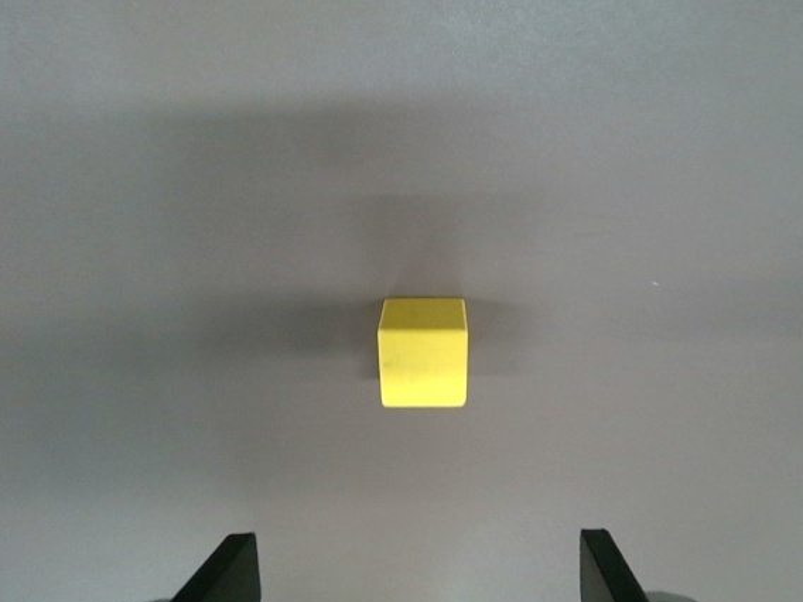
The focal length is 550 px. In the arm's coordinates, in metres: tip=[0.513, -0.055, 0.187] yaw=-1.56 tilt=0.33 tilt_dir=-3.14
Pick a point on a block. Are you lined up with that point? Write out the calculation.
Block: at (423, 352)
Spot straight below the gripper: (432, 337)
Offset right in the picture ≈ -0.005 m
Offset up in the picture ≈ -0.009 m
Picture right, in the arm's axes = (cos(yaw), sin(yaw)) = (cos(-1.56), sin(-1.56)) = (0.011, -1.000)
Picture up, in the arm's axes = (-sin(yaw), cos(yaw)) = (1.000, 0.011)
Move = offset right · picture right + offset up · picture up = -0.005 · (0.011, -1.000) + (-0.009) · (1.000, 0.011) = (-0.009, 0.005) m
Goal = tip + move = (0.513, -0.055) + (-0.009, 0.005) = (0.504, -0.050) m
Length of the move = √((-0.009)² + 0.005²) = 0.010 m
Lined up (within 0.02 m)? 0.010 < 0.02, so yes
